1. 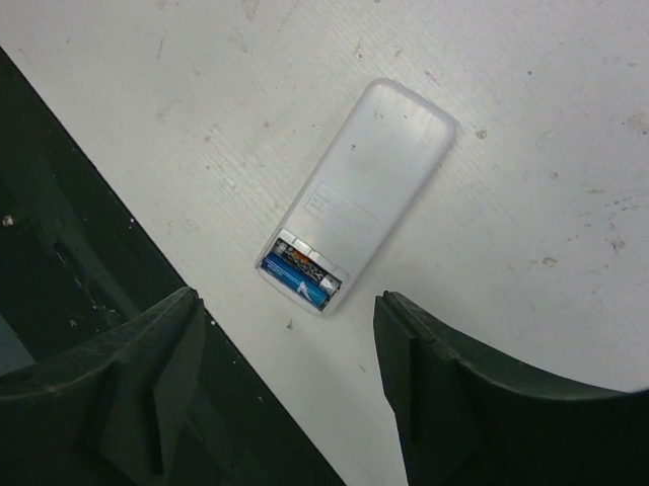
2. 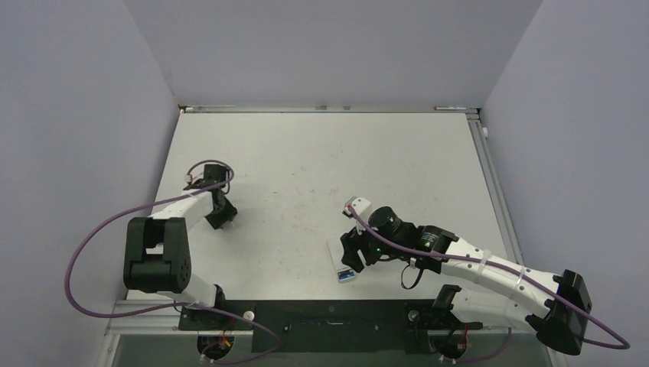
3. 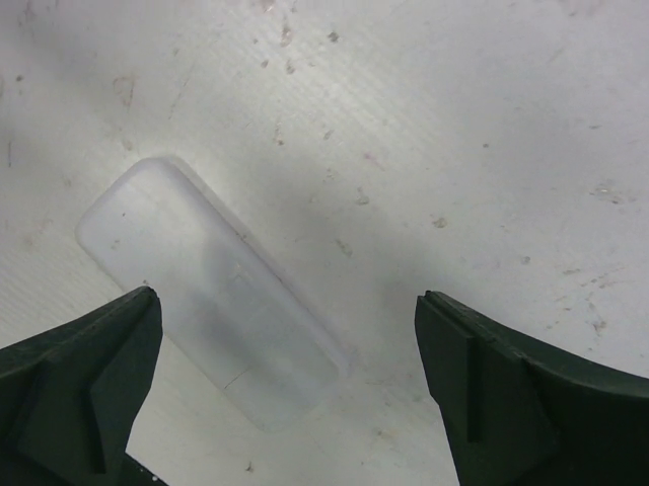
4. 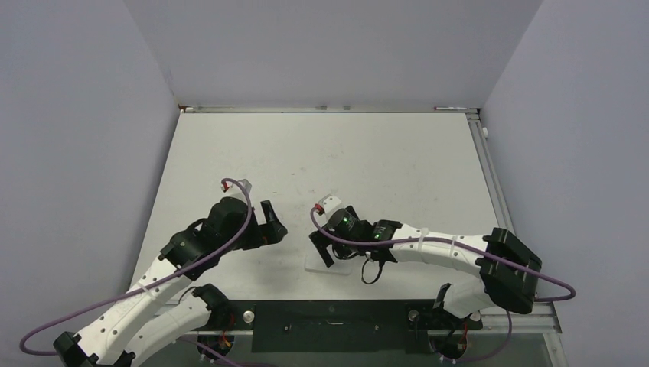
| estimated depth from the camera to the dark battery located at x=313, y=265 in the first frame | 25.2 cm |
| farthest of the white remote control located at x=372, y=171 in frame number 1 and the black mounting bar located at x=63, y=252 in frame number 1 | the black mounting bar |
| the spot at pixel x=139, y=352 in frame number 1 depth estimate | 8.8 cm |
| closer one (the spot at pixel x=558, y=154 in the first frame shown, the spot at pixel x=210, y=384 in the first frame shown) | the spot at pixel x=558, y=154 in the first frame shown |
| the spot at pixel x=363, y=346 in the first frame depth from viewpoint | 26.5 cm |
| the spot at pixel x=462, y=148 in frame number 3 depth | 19.8 cm |
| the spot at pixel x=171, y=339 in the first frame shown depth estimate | 11.0 cm |
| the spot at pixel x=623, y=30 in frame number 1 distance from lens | 22.8 cm |
